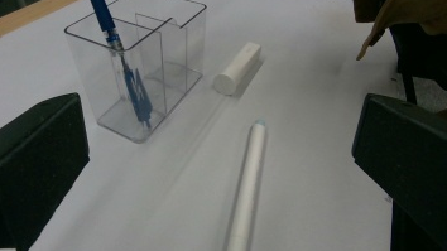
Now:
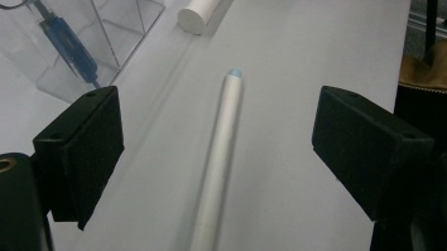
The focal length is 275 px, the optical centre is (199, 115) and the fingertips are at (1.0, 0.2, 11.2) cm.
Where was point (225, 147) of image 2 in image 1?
[255, 176]
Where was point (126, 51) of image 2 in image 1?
[172, 103]
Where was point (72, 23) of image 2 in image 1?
[142, 73]
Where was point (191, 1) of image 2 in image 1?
[225, 69]
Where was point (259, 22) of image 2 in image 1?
[277, 89]
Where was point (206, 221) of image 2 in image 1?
[240, 233]
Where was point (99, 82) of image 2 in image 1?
[150, 122]
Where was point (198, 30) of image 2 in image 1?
[229, 91]
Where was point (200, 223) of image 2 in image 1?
[234, 235]
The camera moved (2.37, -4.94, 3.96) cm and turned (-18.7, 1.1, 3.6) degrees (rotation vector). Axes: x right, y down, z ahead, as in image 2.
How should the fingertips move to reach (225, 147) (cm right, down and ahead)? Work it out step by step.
Match in image 1: (255, 176)
Lens distortion: small
Without the rotation = (255, 176) rotated by (18.7, -1.1, -3.6) degrees = (249, 82)
Shift in y = 82 − 147 = -65 px
Pixels from centre = 82 − 115 = -33 px
Depth = (focal length × move down − pixels from centre × move ahead) / shift = (275 × (-4.94) − (-33) × 3.96) / (-65) = (-1358.5 − (-130.68)) / (-65) = -1227.82 / (-65) = 18.9 cm
Right of the camera = (x − centre x) × depth / focal length = (225 − 199) × 18.9 / 275 = 1.8 cm
Down from the camera = (y − centre y) × depth / focal length = (147 − 115) × 18.9 / 275 = 2.2 cm
From the fingertips = (right, down, depth) − fingertips = (1.8, 2.2, 18.9) − (1.0, 0.2, 11.2) = (0.8, 2.0, 7.7) cm
Would closing now pinch that exact spot? no
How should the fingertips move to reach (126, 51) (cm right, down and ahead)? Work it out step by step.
Match in image 1: (172, 103)
Lens distortion: small
Without the rotation = (172, 103) rotated by (18.7, -1.1, -3.6) degrees = (161, 10)
Shift in y = 10 − 51 = -41 px
Pixels from centre = 10 − 115 = -105 px
Depth = (focal length × move down − pixels from centre × move ahead) / shift = (275 × (-4.94) − (-105) × 3.96) / (-41) = (-1358.5 − (-415.8)) / (-41) = -942.7 / (-41) = 23.0 cm
Right of the camera = (x − centre x) × depth / focal length = (126 − 199) × 23.0 / 275 = -6.1 cm
Down from the camera = (y − centre y) × depth / focal length = (51 − 115) × 23.0 / 275 = -5.4 cm
From the fingertips = (right, down, depth) − fingertips = (-6.1, -5.4, 23.0) − (1.0, 0.2, 11.2) = (-7.1, -5.6, 11.8) cm
Would closing now pinch that exact spot? no
